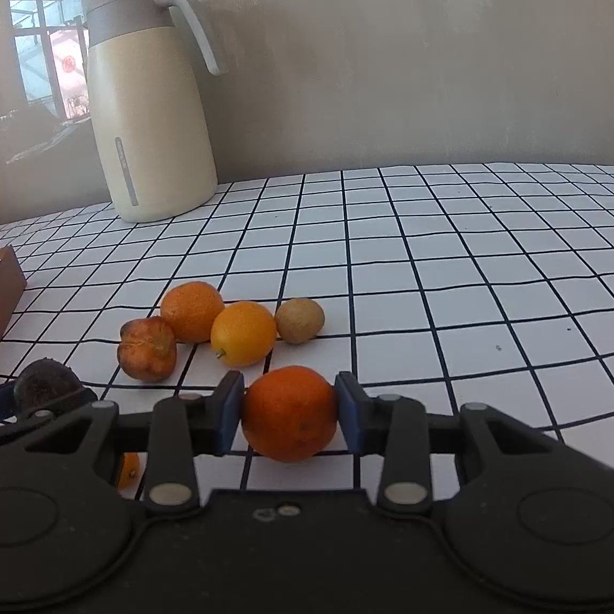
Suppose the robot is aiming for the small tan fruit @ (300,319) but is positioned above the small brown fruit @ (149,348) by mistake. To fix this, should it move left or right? right
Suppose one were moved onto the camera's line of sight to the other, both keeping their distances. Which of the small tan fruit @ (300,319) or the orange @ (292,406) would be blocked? the small tan fruit
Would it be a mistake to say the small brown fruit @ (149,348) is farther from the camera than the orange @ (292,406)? no
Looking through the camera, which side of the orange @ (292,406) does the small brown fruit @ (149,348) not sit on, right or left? right
